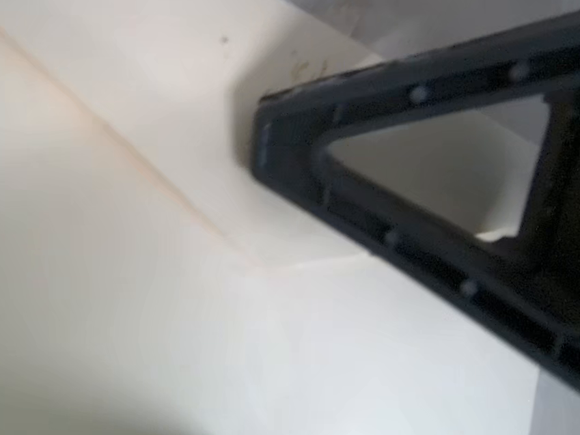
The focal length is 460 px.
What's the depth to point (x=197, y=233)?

0.097 metres

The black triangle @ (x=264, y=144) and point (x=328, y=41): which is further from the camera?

point (x=328, y=41)

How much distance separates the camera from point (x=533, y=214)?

0.102 metres

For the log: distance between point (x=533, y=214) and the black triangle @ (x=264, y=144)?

0.056 metres

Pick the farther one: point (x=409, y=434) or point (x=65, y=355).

point (x=409, y=434)

